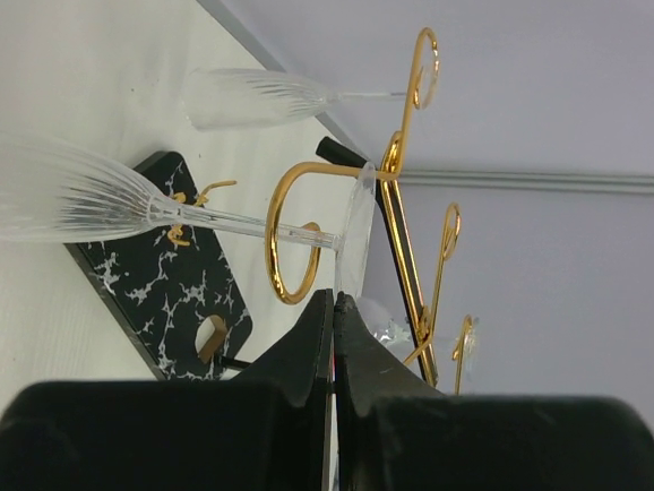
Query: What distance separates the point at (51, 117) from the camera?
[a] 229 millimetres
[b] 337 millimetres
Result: b
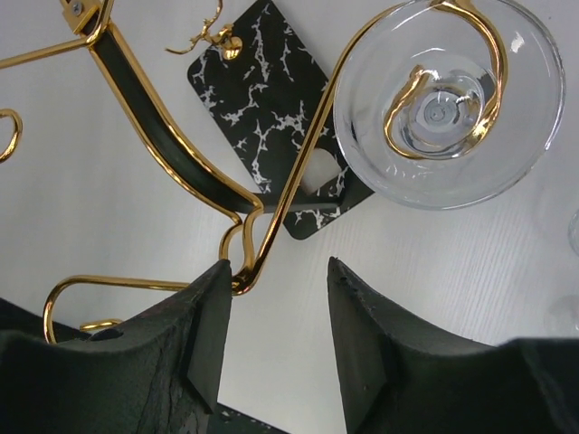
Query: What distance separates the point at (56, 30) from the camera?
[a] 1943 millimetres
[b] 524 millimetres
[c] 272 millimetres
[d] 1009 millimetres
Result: b
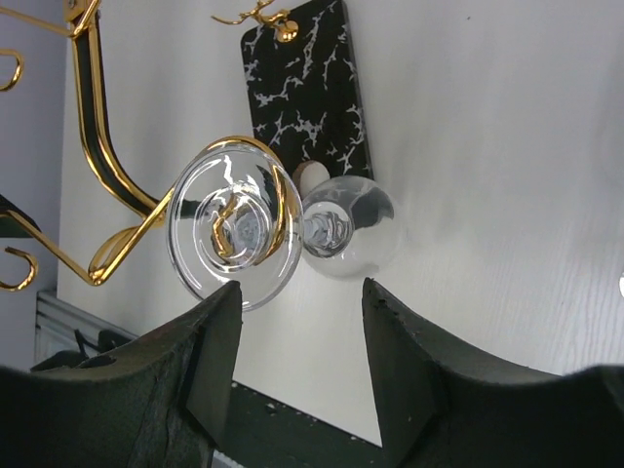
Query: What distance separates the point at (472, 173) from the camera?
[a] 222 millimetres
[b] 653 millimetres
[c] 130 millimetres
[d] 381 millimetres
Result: d
